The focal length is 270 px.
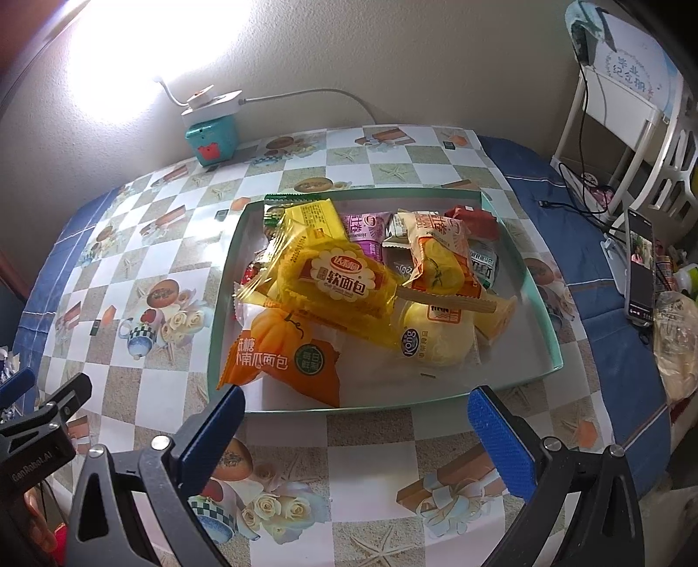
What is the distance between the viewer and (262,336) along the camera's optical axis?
0.175 metres

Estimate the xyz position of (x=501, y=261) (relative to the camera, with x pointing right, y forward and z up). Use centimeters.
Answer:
(16.3, 26.1, 5.0)

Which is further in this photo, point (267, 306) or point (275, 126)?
point (275, 126)

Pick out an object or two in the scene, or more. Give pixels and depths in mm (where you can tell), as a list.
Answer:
- white chair [628,118]
- plastic bag [676,345]
- stand [617,263]
- yellow soft-bread packet [336,284]: 167 mm
- shallow teal box [543,321]: 204 mm
- round yellow bun [436,338]: 185 mm

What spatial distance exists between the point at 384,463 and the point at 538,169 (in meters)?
0.565

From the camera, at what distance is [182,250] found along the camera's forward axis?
295mm

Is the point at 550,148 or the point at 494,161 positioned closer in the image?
the point at 494,161

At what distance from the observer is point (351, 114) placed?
1.380 ft

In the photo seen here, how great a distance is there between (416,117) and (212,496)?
2.110 feet

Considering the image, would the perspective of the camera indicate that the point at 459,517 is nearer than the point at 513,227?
Yes

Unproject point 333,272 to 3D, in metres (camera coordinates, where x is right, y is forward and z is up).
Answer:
(-0.013, 0.168, 0.022)

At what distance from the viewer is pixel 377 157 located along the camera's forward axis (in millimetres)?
379

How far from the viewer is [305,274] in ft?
0.535

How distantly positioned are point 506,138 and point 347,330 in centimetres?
59.7

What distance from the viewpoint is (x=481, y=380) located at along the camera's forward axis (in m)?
0.204

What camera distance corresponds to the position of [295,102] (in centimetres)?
38.7

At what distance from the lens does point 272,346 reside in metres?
0.173

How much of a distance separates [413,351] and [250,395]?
0.136 meters
